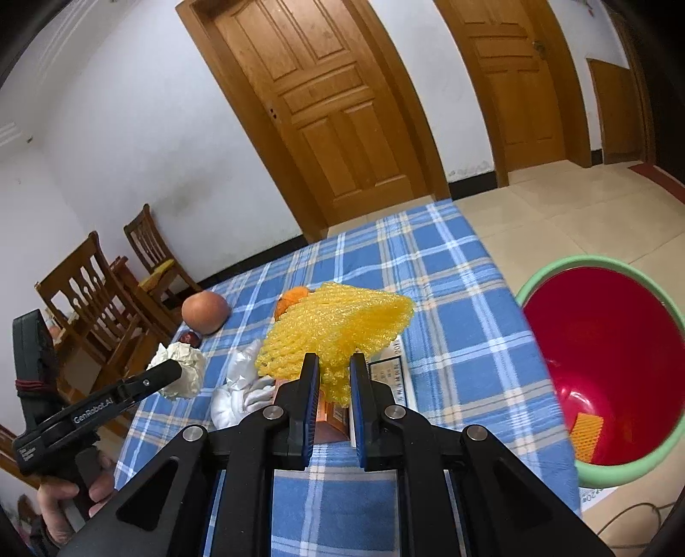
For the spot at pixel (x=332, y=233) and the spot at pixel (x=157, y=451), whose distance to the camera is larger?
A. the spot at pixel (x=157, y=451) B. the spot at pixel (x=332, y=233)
B
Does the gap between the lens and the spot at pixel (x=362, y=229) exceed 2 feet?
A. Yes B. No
B
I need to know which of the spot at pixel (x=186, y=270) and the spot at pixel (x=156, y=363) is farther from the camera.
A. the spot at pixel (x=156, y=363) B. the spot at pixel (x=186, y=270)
B
